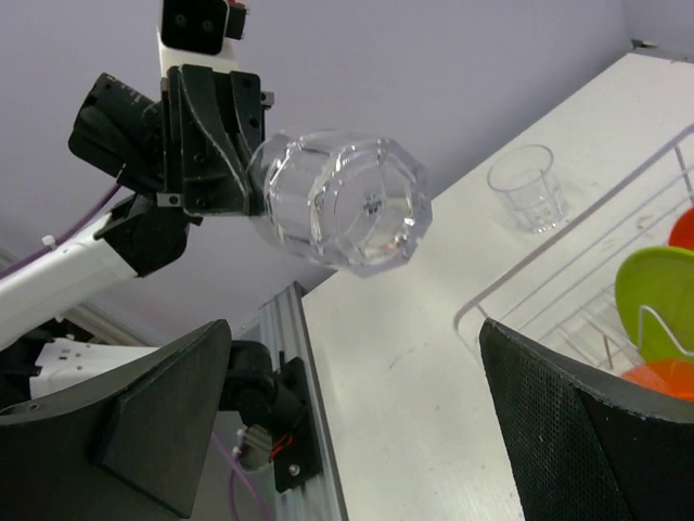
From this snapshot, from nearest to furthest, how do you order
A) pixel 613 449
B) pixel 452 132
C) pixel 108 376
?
pixel 613 449
pixel 108 376
pixel 452 132

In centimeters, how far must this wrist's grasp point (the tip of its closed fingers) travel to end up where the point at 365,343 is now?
49.4

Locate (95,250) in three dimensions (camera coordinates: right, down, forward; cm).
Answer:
(-24.1, -1.6, 39.2)

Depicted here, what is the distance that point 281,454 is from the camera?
22.29 inches

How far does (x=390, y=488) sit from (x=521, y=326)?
236 millimetres

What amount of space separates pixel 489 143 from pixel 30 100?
0.71 meters

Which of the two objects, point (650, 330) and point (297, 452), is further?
point (297, 452)

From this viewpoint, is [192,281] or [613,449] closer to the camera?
[613,449]

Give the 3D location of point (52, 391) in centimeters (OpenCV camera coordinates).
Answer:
(-32.9, 13.5, 45.8)

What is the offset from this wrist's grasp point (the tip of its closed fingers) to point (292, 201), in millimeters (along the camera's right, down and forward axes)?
(-30, -50, 60)

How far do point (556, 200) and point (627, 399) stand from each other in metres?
0.53

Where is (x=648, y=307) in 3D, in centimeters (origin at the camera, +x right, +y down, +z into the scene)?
(23.8, 3.3, 34.2)

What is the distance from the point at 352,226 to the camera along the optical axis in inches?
7.44

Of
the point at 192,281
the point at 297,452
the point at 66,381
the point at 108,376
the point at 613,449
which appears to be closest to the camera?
the point at 613,449

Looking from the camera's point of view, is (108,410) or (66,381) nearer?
(108,410)

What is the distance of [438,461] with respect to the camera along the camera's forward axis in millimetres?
455

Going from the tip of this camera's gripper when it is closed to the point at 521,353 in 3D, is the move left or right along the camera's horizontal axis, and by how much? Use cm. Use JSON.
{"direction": "right", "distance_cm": 4.5}

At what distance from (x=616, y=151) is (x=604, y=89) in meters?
0.16

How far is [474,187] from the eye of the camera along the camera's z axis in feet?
2.35

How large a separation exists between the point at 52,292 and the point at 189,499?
0.39 meters

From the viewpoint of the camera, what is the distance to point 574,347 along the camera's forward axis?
1.456 ft

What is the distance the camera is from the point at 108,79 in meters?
0.32

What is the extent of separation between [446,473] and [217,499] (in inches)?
13.86

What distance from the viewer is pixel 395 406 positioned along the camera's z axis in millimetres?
533

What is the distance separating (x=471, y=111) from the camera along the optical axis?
0.73 meters

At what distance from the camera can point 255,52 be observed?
0.60 metres

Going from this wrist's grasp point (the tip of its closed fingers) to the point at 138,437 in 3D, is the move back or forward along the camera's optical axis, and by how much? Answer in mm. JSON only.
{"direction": "back", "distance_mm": 61}
